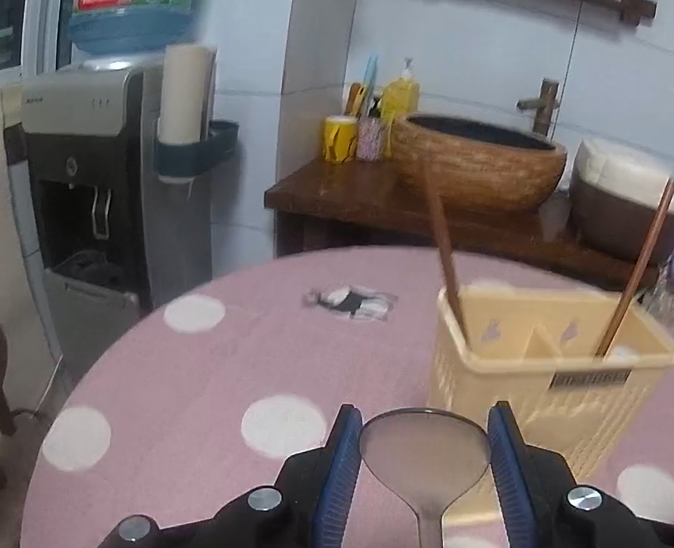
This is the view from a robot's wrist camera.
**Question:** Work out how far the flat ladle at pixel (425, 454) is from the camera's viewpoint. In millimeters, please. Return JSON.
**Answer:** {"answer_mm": 111}

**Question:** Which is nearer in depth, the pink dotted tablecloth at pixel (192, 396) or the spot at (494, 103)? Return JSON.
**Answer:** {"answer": "pink dotted tablecloth at pixel (192, 396)"}

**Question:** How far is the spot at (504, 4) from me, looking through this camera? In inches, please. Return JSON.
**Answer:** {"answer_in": 37.7}

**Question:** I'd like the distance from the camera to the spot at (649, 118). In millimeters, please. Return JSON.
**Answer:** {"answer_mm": 952}

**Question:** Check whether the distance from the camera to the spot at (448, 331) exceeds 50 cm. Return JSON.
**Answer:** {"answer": false}

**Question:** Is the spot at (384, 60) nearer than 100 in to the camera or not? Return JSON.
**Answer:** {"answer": true}

